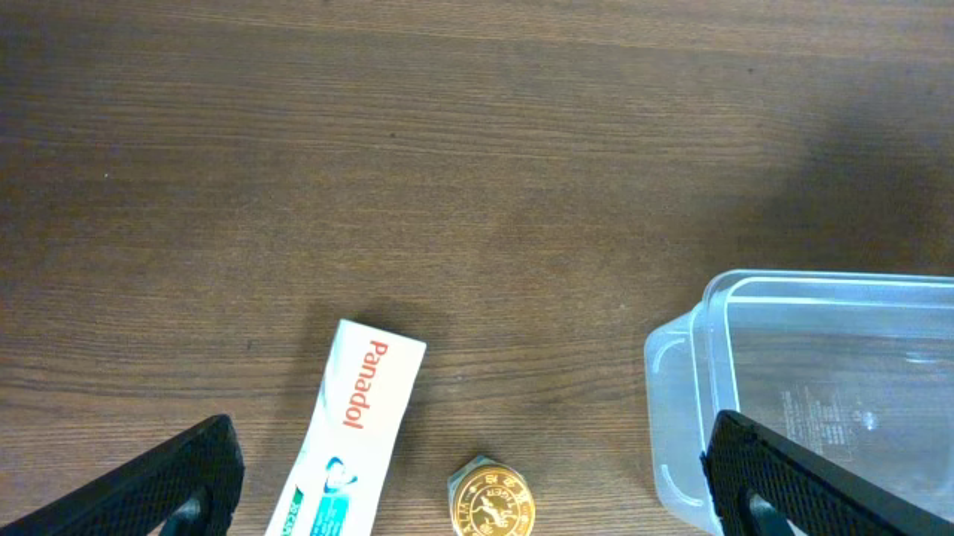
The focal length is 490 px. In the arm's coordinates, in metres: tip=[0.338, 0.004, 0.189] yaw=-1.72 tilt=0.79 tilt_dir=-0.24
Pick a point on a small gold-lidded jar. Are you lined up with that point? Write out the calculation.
Small gold-lidded jar: pixel (488, 492)
Going straight down, the gripper lands at: (445, 436)
Error right in the image ≈ 0.020 m
Error up in the image ≈ -0.024 m
Image right, in the arm's axes = (cos(yaw), sin(yaw)) = (cos(-1.72), sin(-1.72)) = (-0.149, -0.989)
Image up, in the arm's axes = (-sin(yaw), cos(yaw)) = (0.989, -0.149)
Move = error right · image right + error up · image up = 0.020 · (-0.149, -0.989) + (-0.024) · (0.989, -0.149) = (-0.027, -0.016) m
Target = tip + move = (0.338, 0.004) + (-0.027, -0.016) = (0.311, -0.012) m
Distance to move = √((-0.027)² + (-0.016)²) = 0.031 m
Lined up (within 0.02 m)? 0.031 ≥ 0.02, so no
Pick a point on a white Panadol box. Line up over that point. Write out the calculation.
White Panadol box: pixel (325, 506)
Going straight down, the gripper lands at: (445, 436)
Error right in the image ≈ -0.059 m
Error up in the image ≈ -0.034 m
Image right, in the arm's axes = (cos(yaw), sin(yaw)) = (cos(-1.72), sin(-1.72)) = (-0.149, -0.989)
Image up, in the arm's axes = (-sin(yaw), cos(yaw)) = (0.989, -0.149)
Move = error right · image right + error up · image up = -0.059 · (-0.149, -0.989) + (-0.034) · (0.989, -0.149) = (-0.025, 0.063) m
Target = tip + move = (0.338, 0.004) + (-0.025, 0.063) = (0.313, 0.067) m
Distance to move = √((-0.025)² + 0.063²) = 0.068 m
Lined up to begin with (within 0.02 m)? 0.068 ≥ 0.02, so no
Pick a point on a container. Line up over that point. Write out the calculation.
Container: pixel (813, 350)
Going straight down, the gripper lands at: (445, 436)
Error right in the image ≈ 0.245 m
Error up in the image ≈ 0.056 m
Image right, in the arm's axes = (cos(yaw), sin(yaw)) = (cos(-1.72), sin(-1.72)) = (-0.149, -0.989)
Image up, in the arm's axes = (-sin(yaw), cos(yaw)) = (0.989, -0.149)
Move = error right · image right + error up · image up = 0.245 · (-0.149, -0.989) + 0.056 · (0.989, -0.149) = (0.019, -0.251) m
Target = tip + move = (0.338, 0.004) + (0.019, -0.251) = (0.357, -0.247) m
Distance to move = √(0.019² + (-0.251)²) = 0.252 m
Lined up to begin with (within 0.02 m)? 0.252 ≥ 0.02, so no
